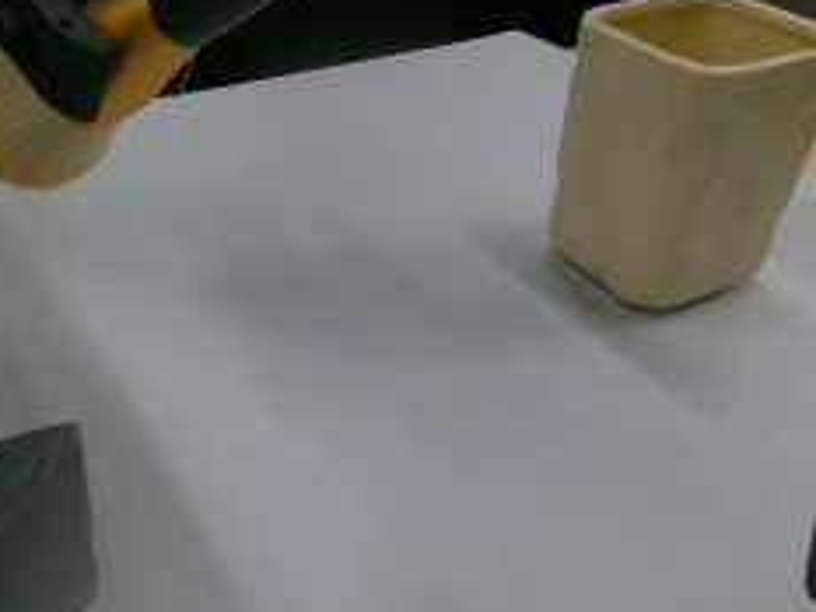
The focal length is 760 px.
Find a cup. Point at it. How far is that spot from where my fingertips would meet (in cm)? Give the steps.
Where the fingertips would meet: pixel (441, 445), depth ≈ 11.2 cm
Cup: pixel (705, 71), depth ≈ 26.1 cm
Forward = object depth − fingertip depth = 26.1 − 11.2 = 14.9 cm
Right of the fingertips ≈ 10.3 cm
Down from the fingertips ≈ -12.0 cm
Distance = √(forward² + right² + down²) = √(14.9² + 10.3² + (-12.0)²) = 21.7 cm
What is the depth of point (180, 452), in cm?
27.6
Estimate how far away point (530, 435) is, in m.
0.283
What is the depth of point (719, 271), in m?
0.327
